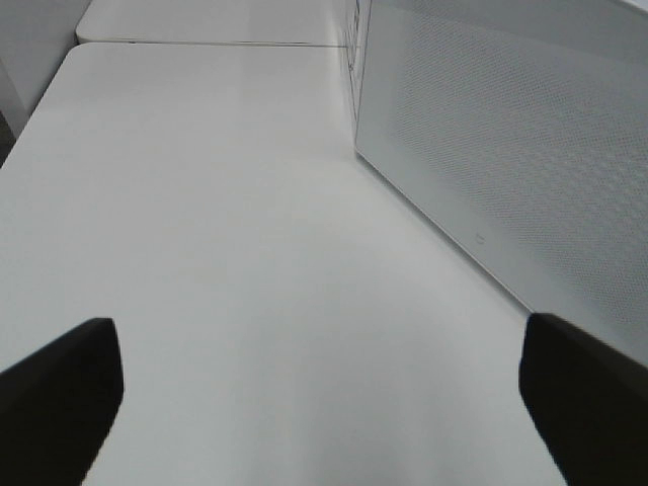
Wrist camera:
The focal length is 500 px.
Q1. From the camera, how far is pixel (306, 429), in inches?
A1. 13.1

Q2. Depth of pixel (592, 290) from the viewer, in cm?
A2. 33.2

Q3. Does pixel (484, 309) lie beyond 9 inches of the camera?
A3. yes

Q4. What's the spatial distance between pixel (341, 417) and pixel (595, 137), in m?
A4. 0.236

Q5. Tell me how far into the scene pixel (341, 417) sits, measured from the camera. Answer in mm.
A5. 339

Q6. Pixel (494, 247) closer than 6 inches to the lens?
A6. no

